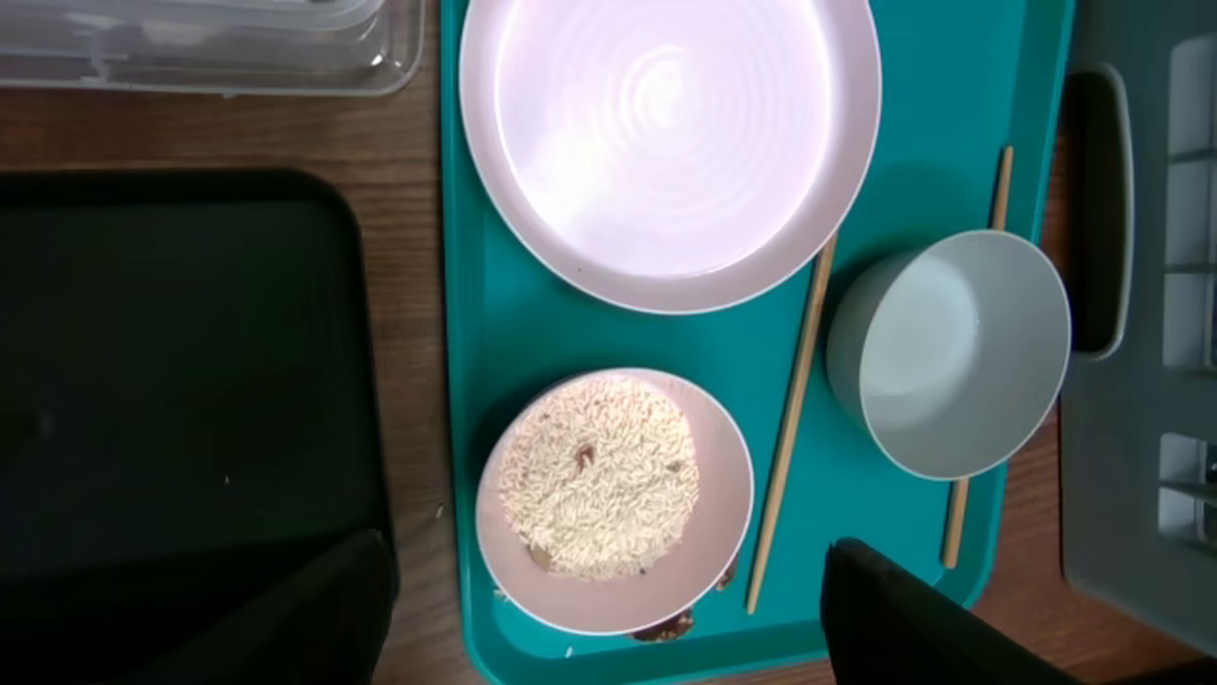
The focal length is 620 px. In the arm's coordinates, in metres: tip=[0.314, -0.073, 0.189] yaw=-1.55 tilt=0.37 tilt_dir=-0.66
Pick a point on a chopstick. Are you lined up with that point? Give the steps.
Chopstick: pixel (795, 392)
Where the gripper would land: (507, 347)
Gap right in the picture: about 0.144 m
Gap up in the picture: about -0.028 m
Picture right, in the arm's axes = (cos(yaw), sin(yaw)) = (cos(-1.55), sin(-1.55)) = (0.021, -1.000)
Picture up, in the arm's axes = (-sin(yaw), cos(yaw)) = (1.000, 0.021)
Move = gap right * picture right + gap up * picture up = 0.144 * (0.021, -1.000) + (-0.028) * (1.000, 0.021) = (-0.025, -0.145) m
New position = tip + move = (0.314, -0.073) + (-0.025, -0.145) = (0.289, -0.218) m
Distance to move = sqrt((-0.025)^2 + (-0.145)^2) = 0.147 m
Lined up (within 0.02 m)? 0.147 >= 0.02, so no
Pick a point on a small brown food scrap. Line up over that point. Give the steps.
Small brown food scrap: pixel (674, 628)
Where the gripper would land: (507, 347)
Gap right in the picture: about 0.074 m
Gap up in the picture: about -0.136 m
Picture right, in the arm's axes = (cos(yaw), sin(yaw)) = (cos(-1.55), sin(-1.55)) = (0.021, -1.000)
Picture up, in the arm's axes = (-sin(yaw), cos(yaw)) = (1.000, 0.021)
Move = gap right * picture right + gap up * picture up = 0.074 * (0.021, -1.000) + (-0.136) * (1.000, 0.021) = (-0.134, -0.077) m
New position = tip + move = (0.314, -0.073) + (-0.134, -0.077) = (0.180, -0.150) m
Distance to move = sqrt((-0.134)^2 + (-0.077)^2) = 0.155 m
Lined up before the move (within 0.02 m)? 0.155 >= 0.02, so no
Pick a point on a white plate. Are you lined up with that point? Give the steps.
White plate: pixel (674, 115)
Where the gripper would land: (507, 347)
Gap right in the picture: about 0.074 m
Gap up in the picture: about 0.103 m
Picture right, in the arm's axes = (cos(yaw), sin(yaw)) = (cos(-1.55), sin(-1.55)) = (0.021, -1.000)
Picture up, in the arm's axes = (-sin(yaw), cos(yaw)) = (1.000, 0.021)
Move = gap right * picture right + gap up * picture up = 0.074 * (0.021, -1.000) + 0.103 * (1.000, 0.021) = (0.105, -0.072) m
New position = tip + move = (0.314, -0.073) + (0.105, -0.072) = (0.419, -0.145) m
Distance to move = sqrt(0.105^2 + (-0.072)^2) = 0.127 m
Lined up (within 0.02 m)? 0.127 >= 0.02, so no
